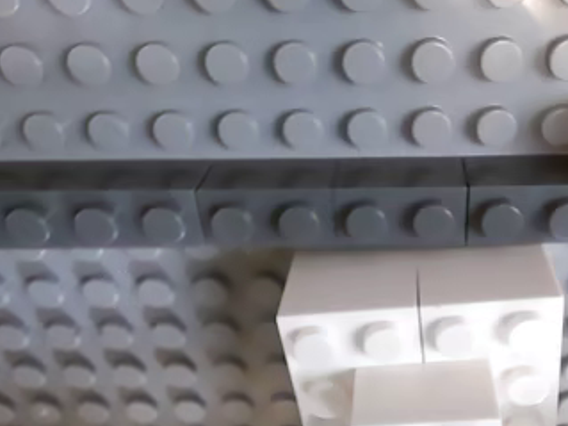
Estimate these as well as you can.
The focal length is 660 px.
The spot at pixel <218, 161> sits 8.6 cm from the camera.
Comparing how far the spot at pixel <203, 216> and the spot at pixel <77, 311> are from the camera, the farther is the spot at pixel <77, 311>.
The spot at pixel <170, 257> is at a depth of 9.4 cm.
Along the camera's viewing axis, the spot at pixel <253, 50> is 8.1 cm out.
